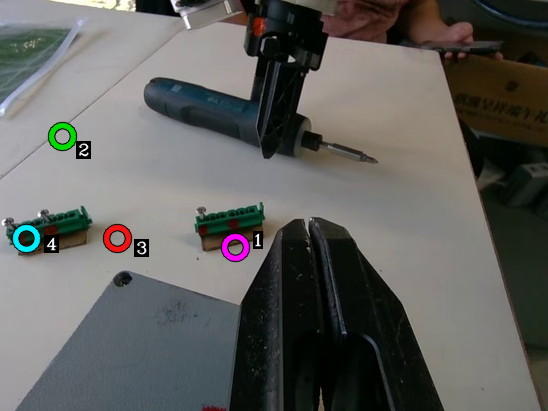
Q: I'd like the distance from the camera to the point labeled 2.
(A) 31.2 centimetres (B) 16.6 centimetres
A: (A) 31.2 centimetres
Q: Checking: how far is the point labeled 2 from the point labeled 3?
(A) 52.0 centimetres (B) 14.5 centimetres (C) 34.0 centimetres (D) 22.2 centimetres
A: (B) 14.5 centimetres
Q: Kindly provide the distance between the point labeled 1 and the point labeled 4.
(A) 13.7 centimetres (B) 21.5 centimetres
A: (A) 13.7 centimetres
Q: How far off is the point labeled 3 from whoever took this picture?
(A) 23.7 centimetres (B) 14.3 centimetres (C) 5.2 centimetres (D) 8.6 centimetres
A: (A) 23.7 centimetres
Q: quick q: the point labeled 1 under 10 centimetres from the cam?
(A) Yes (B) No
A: (B) No
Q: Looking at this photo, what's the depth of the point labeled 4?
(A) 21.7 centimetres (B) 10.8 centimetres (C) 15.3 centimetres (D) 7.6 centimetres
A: (A) 21.7 centimetres
